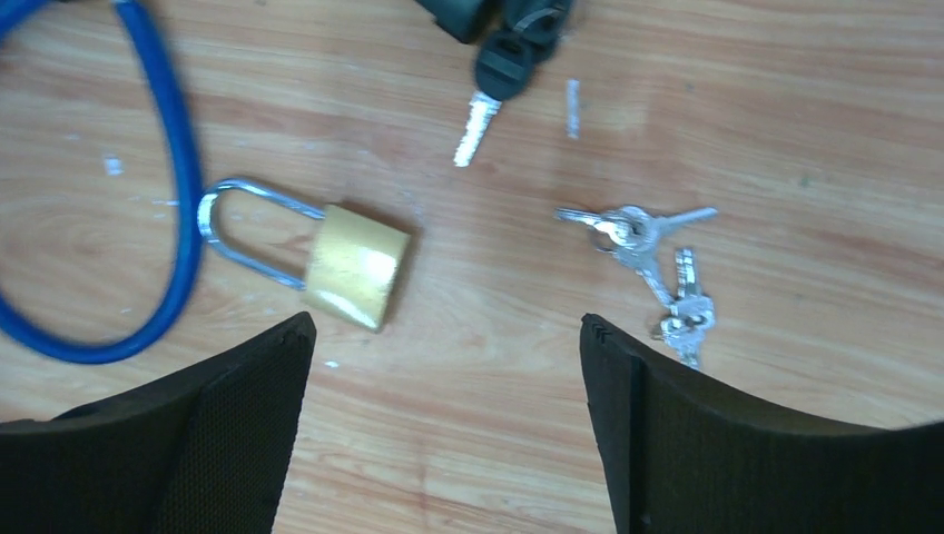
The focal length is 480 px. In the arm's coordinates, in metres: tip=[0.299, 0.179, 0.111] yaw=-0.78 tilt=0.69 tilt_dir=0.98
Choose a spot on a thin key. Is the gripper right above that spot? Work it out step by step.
Thin key: at (505, 55)
Where the gripper would land: (487, 266)
Gap right in the picture ≈ 0.010 m
Gap up in the picture ≈ 0.098 m
Picture right, in the arm's axes = (cos(yaw), sin(yaw)) = (cos(-0.78), sin(-0.78)) = (0.711, -0.703)
Picture up, in the arm's axes = (-sin(yaw), cos(yaw)) = (0.703, 0.711)
Move = gap right * picture right + gap up * picture up = 0.010 * (0.711, -0.703) + 0.098 * (0.703, 0.711) = (0.076, 0.063) m
Goal = tip + move = (0.299, 0.179) + (0.076, 0.063) = (0.375, 0.242) m
Distance to move = sqrt(0.076^2 + 0.063^2) = 0.099 m
Lined up (within 0.02 m)? 0.099 >= 0.02, so no
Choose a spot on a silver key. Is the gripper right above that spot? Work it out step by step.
Silver key: at (483, 106)
Where the gripper would land: (487, 266)
Gap right in the picture ≈ -0.001 m
Gap up in the picture ≈ 0.078 m
Picture right, in the arm's axes = (cos(yaw), sin(yaw)) = (cos(-0.78), sin(-0.78)) = (0.711, -0.703)
Picture up, in the arm's axes = (-sin(yaw), cos(yaw)) = (0.703, 0.711)
Move = gap right * picture right + gap up * picture up = -0.001 * (0.711, -0.703) + 0.078 * (0.703, 0.711) = (0.054, 0.056) m
Goal = tip + move = (0.299, 0.179) + (0.054, 0.056) = (0.353, 0.235) m
Distance to move = sqrt(0.054^2 + 0.056^2) = 0.078 m
Lined up (within 0.02 m)? 0.078 >= 0.02, so no
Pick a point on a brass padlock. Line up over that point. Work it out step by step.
Brass padlock: at (359, 249)
Where the gripper would land: (487, 266)
Gap right in the picture ≈ -0.063 m
Gap up in the picture ≈ 0.010 m
Picture right, in the arm's axes = (cos(yaw), sin(yaw)) = (cos(-0.78), sin(-0.78)) = (0.711, -0.703)
Picture up, in the arm's axes = (-sin(yaw), cos(yaw)) = (0.703, 0.711)
Move = gap right * picture right + gap up * picture up = -0.063 * (0.711, -0.703) + 0.010 * (0.703, 0.711) = (-0.038, 0.051) m
Goal = tip + move = (0.299, 0.179) + (-0.038, 0.051) = (0.261, 0.230) m
Distance to move = sqrt((-0.038)^2 + 0.051^2) = 0.064 m
Lined up already (within 0.02 m)? 0.064 >= 0.02, so no
